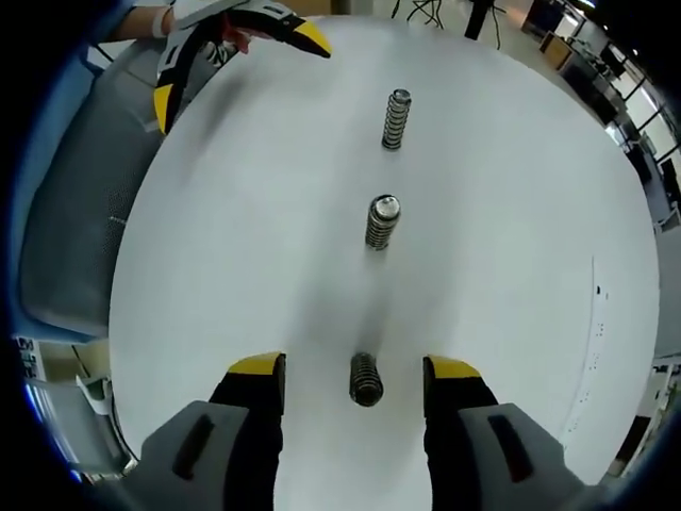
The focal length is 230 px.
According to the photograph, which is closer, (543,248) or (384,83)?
(543,248)

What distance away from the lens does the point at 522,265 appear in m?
0.152

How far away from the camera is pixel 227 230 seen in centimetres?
16.2

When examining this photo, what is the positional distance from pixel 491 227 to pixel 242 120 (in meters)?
0.262

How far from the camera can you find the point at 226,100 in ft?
0.647

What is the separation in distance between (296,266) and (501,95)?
0.348 m

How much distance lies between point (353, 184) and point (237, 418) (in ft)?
0.535

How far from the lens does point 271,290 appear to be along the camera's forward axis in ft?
0.501

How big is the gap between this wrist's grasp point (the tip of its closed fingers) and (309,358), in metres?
0.037

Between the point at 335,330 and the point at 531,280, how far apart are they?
0.170 m

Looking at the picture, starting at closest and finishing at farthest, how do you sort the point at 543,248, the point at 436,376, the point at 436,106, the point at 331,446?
the point at 436,376 < the point at 331,446 < the point at 543,248 < the point at 436,106

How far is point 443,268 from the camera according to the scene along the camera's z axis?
0.503ft

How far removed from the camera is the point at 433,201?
6.43 inches

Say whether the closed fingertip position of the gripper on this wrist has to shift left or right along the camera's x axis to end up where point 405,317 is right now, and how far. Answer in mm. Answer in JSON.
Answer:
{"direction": "right", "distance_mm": 34}

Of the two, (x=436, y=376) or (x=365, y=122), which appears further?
(x=365, y=122)

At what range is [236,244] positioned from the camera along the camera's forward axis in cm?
16.0

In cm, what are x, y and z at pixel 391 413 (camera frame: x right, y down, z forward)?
(3.0, 11.0, 13.4)

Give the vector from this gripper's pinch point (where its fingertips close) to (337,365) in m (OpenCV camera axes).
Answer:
(-0.012, 0.009, 0.017)

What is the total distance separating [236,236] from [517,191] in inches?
10.04

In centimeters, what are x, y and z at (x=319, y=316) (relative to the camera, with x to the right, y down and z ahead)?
(-2.0, 3.8, 14.9)

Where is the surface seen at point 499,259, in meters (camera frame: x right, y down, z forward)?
(0.121, -0.001, 0.154)

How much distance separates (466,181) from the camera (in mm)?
167

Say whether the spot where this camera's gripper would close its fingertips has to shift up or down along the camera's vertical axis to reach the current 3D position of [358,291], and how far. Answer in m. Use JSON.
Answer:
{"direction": "up", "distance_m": 0.041}

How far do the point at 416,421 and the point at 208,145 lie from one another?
31.8 centimetres

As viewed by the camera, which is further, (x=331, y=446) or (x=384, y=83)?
(x=384, y=83)

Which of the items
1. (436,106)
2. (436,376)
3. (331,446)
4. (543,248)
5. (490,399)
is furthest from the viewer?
(436,106)

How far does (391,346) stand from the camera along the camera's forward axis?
0.472 ft
